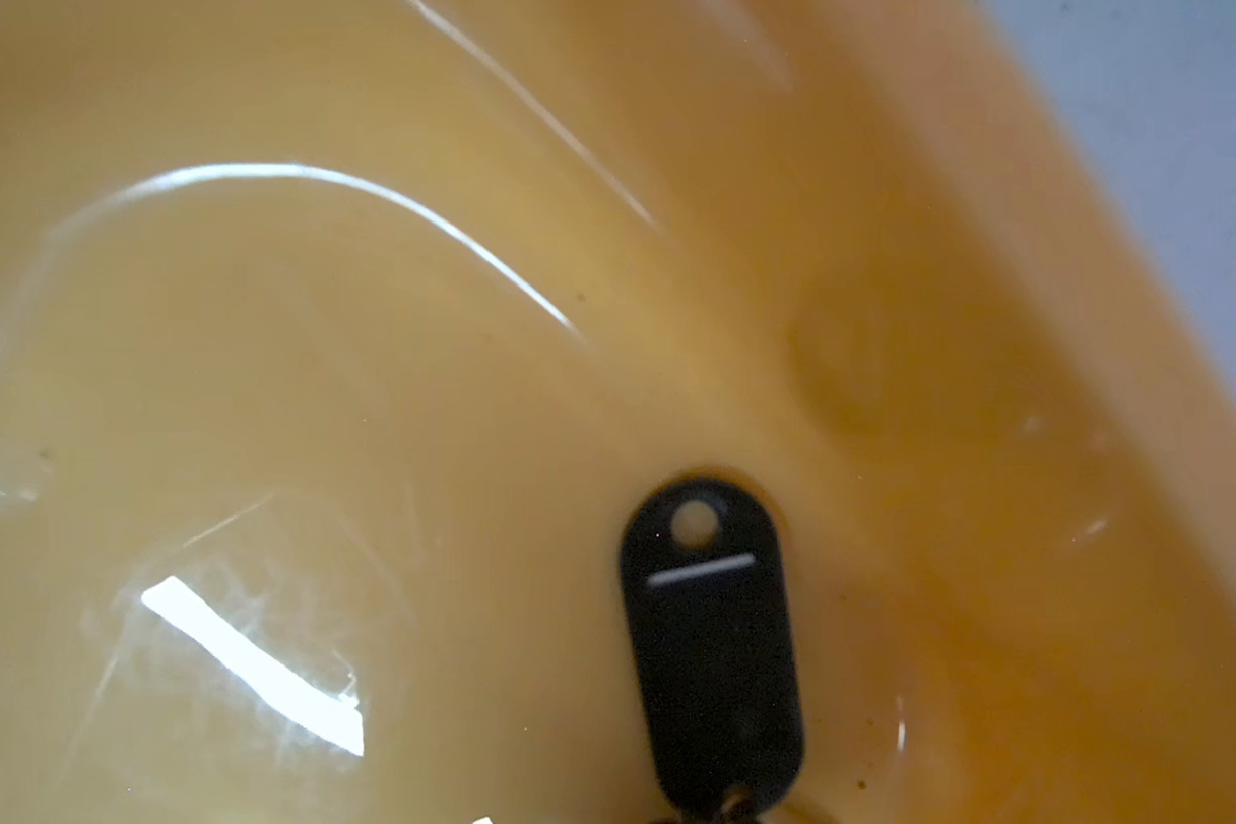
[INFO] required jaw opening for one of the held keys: 0.02 metres
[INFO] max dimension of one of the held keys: 0.04 metres
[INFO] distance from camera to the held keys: 0.10 metres
